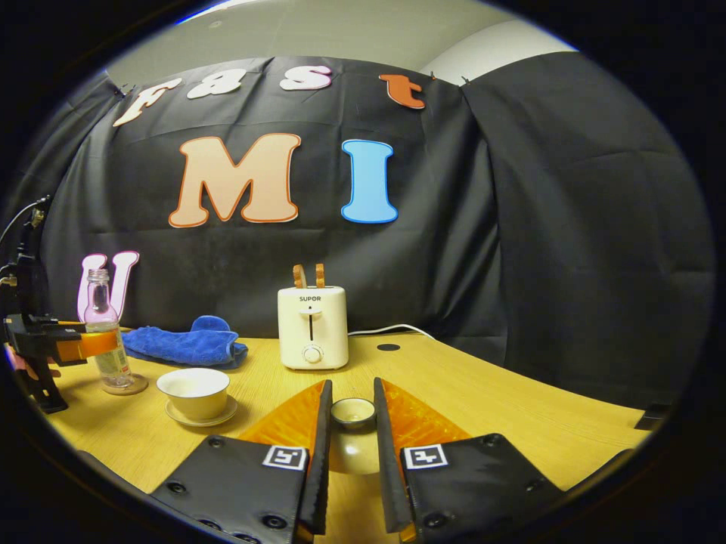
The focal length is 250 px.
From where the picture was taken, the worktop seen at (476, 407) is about 25.3 cm away.
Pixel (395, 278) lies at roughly 71.8 cm from the camera.
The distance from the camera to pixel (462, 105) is 83.0 cm.
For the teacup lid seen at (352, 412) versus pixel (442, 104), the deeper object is pixel (442, 104).
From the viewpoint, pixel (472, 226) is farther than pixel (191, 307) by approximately 11.3 cm.
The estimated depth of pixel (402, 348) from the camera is 58.9 cm.
